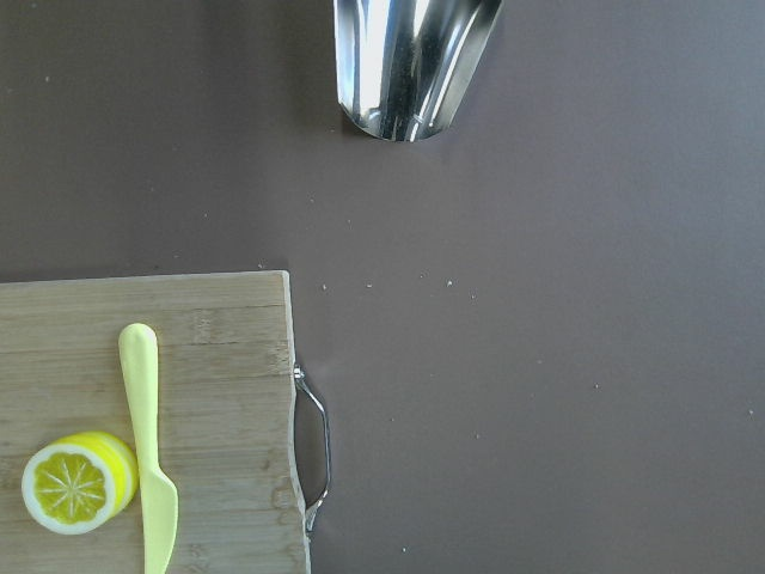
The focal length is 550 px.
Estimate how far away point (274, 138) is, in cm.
34.4
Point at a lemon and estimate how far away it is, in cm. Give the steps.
Location: (80, 481)
Opposite edges: (56, 441), (104, 521)
Apparent span = √((104 - 56)² + (521 - 441)²) = 93 px
Actual span ≈ 5.7 cm
Distance = focal length · actual span / apparent span = 550 · 5.7 / 93 = 33.7 cm
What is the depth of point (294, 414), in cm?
36.2
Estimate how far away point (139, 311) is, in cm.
34.1
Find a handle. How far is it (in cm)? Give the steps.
Location: (139, 355)
Opposite edges: (137, 323), (139, 466)
Apparent span = √((139 - 137)² + (466 - 323)²) = 143 px
Actual span ≈ 9.3 cm
Distance = focal length · actual span / apparent span = 550 · 9.3 / 143 = 35.8 cm
